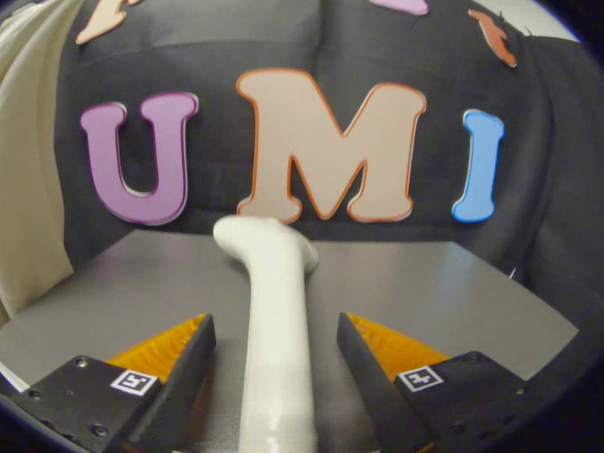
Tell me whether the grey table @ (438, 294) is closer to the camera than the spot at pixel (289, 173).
Yes.
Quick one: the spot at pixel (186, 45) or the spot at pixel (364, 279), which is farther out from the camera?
spot at pixel (186, 45)
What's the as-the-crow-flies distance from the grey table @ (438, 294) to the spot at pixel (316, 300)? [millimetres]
120
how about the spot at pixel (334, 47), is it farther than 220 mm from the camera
Yes.
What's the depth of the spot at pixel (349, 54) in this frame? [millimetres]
370
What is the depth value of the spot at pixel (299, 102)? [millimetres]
396
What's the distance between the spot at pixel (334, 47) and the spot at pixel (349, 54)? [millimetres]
33
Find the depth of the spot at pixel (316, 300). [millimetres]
213
